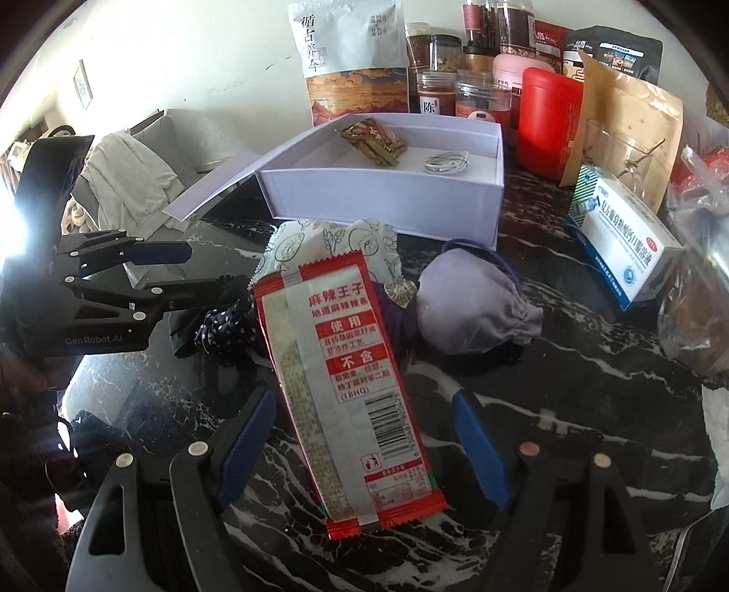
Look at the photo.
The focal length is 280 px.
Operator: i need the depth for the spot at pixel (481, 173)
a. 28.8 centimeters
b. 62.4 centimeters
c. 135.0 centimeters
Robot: a
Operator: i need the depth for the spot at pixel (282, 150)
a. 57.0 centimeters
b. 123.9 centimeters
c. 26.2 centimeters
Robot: c
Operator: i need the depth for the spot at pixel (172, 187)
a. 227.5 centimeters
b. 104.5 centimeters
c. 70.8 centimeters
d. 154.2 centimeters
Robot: c
